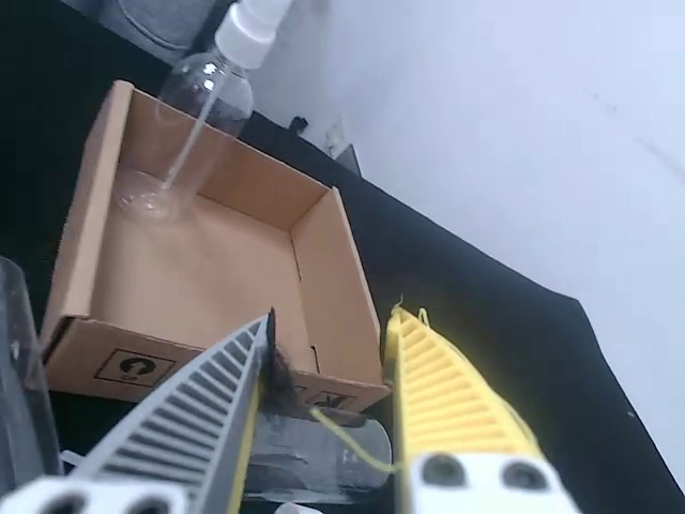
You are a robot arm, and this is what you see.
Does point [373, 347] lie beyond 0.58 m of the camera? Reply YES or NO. NO
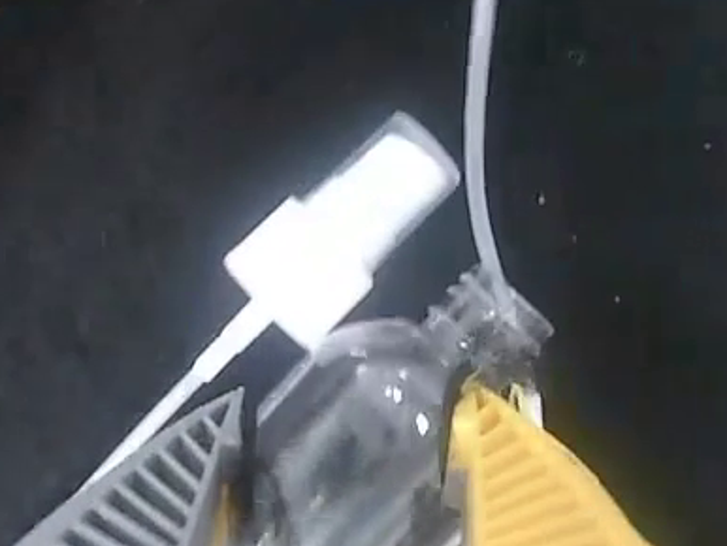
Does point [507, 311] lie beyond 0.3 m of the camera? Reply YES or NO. NO
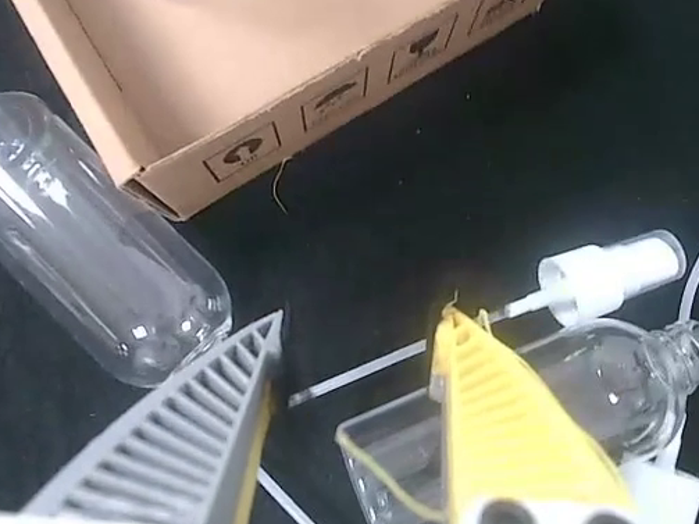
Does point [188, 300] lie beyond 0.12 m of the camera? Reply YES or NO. YES
